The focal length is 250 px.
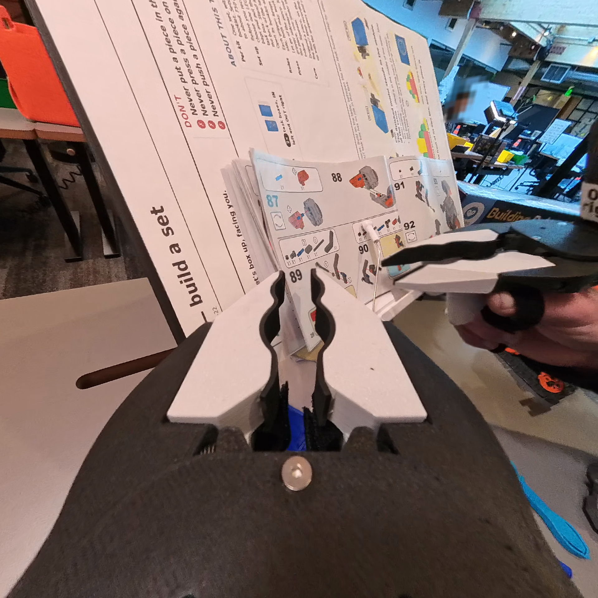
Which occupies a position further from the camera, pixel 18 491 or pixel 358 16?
pixel 358 16

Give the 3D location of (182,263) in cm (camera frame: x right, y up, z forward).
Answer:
(-6.2, 1.9, 13.3)

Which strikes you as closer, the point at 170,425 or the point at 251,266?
the point at 170,425

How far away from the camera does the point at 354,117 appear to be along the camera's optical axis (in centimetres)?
23.5

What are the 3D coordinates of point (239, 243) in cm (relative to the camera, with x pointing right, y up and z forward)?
(-3.7, 3.4, 15.4)

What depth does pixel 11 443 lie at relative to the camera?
0.783 ft

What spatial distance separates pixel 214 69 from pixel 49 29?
0.07 m

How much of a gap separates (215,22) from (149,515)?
235 mm

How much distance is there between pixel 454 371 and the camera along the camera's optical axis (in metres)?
0.42

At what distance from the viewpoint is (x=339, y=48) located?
0.23 meters

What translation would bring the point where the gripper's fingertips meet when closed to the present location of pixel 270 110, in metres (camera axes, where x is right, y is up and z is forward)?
(-0.020, 0.116, 0.023)

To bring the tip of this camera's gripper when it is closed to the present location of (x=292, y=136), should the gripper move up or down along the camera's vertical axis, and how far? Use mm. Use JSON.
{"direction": "up", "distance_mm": 105}

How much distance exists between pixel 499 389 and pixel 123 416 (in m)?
0.53

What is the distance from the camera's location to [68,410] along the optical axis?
0.27 metres

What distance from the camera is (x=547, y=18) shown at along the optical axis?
456.3 centimetres

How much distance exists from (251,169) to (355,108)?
14.9 centimetres

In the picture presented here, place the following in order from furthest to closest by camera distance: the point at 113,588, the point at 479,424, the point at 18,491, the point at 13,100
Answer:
the point at 13,100 → the point at 18,491 → the point at 479,424 → the point at 113,588

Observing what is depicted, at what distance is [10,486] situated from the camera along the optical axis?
0.22 meters

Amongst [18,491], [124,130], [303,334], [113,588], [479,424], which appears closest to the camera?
[113,588]

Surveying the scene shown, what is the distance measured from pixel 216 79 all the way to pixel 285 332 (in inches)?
6.31

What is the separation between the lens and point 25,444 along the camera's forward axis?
24.0 cm

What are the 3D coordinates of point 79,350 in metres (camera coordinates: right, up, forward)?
(-0.276, -0.065, 0.315)

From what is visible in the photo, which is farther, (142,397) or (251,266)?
(251,266)

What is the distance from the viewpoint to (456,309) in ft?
0.67

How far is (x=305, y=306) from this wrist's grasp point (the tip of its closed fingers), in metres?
0.03

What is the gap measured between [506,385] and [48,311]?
0.71m

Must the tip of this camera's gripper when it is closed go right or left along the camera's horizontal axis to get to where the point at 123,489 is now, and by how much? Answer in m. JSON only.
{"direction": "left", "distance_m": 0.035}
